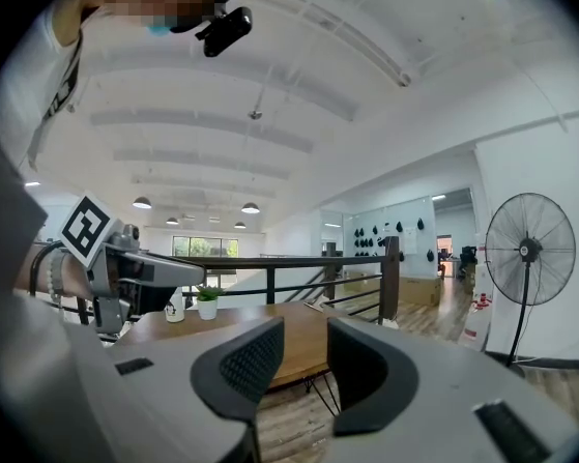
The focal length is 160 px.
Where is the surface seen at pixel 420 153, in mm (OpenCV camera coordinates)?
(1584, -1001, 1447)

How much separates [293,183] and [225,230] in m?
3.602

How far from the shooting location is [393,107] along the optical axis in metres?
1.737

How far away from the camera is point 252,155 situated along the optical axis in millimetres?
4140

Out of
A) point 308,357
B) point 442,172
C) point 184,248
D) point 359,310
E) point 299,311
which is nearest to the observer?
point 308,357

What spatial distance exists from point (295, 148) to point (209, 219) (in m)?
4.677

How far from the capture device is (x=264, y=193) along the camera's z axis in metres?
5.781

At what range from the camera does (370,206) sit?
4.343 meters

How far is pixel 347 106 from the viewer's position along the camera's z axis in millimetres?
2374

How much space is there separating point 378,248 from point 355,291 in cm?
143.0

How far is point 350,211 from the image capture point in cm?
507.7

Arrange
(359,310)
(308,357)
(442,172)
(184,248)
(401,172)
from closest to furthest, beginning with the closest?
(308,357)
(359,310)
(401,172)
(442,172)
(184,248)

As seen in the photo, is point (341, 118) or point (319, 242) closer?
point (341, 118)

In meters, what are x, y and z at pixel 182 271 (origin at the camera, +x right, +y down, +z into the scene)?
(-0.135, 0.049, 0.175)

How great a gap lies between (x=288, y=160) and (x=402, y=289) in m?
4.528

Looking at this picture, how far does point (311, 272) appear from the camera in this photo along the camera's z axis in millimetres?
3005

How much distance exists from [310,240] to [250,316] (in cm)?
352.7

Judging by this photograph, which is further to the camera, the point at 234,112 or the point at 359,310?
the point at 234,112

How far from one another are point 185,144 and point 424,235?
6.344m

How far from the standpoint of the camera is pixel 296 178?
463.8 cm

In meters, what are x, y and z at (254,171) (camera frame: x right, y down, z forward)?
(-1.110, -1.870, 4.707)

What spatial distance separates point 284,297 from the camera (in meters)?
2.661

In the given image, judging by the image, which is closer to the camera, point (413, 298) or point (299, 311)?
point (299, 311)
